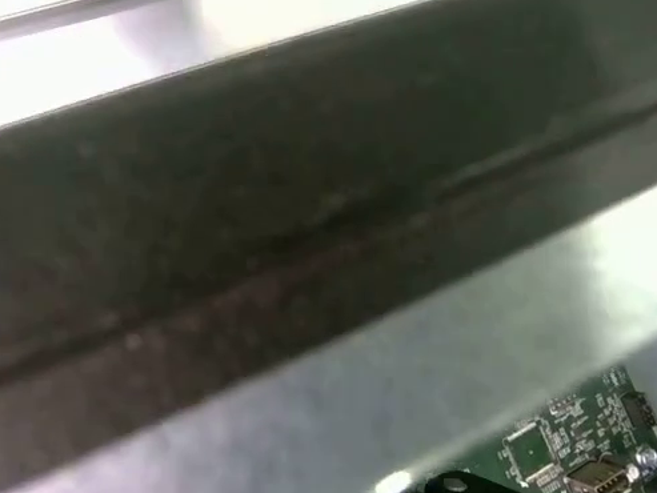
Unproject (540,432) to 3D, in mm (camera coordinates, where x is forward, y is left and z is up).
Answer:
(192, -74, -65)

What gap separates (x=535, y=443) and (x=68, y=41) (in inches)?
8.72

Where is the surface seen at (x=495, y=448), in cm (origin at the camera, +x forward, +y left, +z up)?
(18.6, -5.6, -6.9)

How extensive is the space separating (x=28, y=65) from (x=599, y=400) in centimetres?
24.1

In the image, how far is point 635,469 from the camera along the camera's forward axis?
187 mm

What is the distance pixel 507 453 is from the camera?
187mm

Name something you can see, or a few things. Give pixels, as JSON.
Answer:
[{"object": "case wall", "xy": [264, 243]}]

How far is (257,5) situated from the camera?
209 millimetres

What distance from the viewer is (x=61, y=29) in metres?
0.187

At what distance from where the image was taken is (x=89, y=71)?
0.187 m

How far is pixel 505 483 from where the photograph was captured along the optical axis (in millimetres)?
186

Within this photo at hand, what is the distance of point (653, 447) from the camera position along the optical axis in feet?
0.668

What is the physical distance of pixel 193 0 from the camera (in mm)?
203
